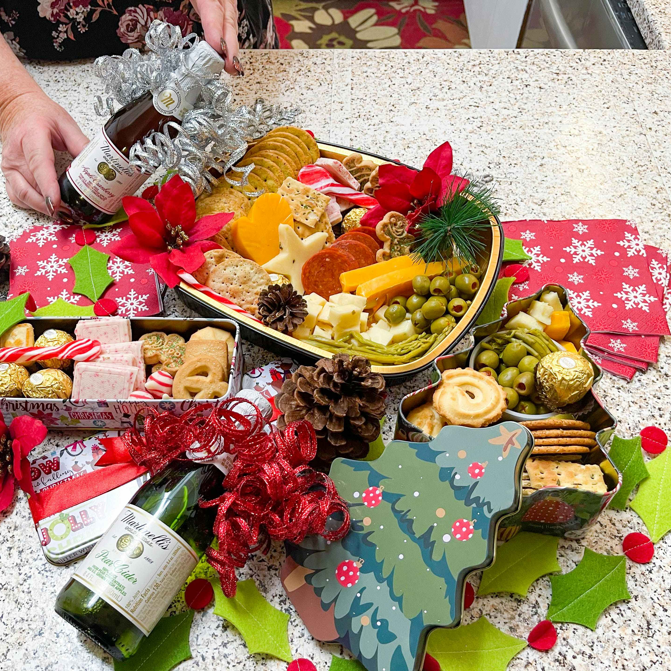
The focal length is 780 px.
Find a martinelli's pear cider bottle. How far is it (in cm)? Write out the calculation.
Location: (148, 553)
Opposite edges: (88, 636), (259, 393)
Size in the image = sqrt((259 - 88)**2 + (636 - 393)**2) = 297 px
Physical size ~ 17.5 cm
Distance from the camera = focal length * physical size / size in the image = 780 * 17.5 / 297 = 46.0 cm
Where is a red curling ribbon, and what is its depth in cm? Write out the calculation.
Location: (248, 484)
Opposite edges: (134, 426), (348, 529)
Size in the image = sqrt((348 - 134)**2 + (529 - 426)**2) = 237 px
Physical size ~ 14.7 cm
Distance from the camera = focal length * physical size / size in the image = 780 * 14.7 / 237 = 48.4 cm
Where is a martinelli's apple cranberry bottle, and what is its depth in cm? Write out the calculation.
Location: (121, 133)
Opposite edges: (63, 217), (211, 48)
Size in the image = sqrt((211 - 63)**2 + (217 - 48)**2) = 225 px
Physical size ~ 18.9 cm
Distance from the camera = focal length * physical size / size in the image = 780 * 18.9 / 225 = 65.5 cm
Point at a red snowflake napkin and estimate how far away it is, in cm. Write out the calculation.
Location: (593, 271)
Opposite edges: (506, 223), (667, 323)
Size in the image = sqrt((667 - 506)**2 + (323 - 223)**2) = 190 px
Physical size ~ 16.2 cm
Distance from the camera = focal length * physical size / size in the image = 780 * 16.2 / 190 = 66.5 cm
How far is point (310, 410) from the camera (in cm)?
50.9
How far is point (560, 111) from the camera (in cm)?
81.5
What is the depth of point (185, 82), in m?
0.624
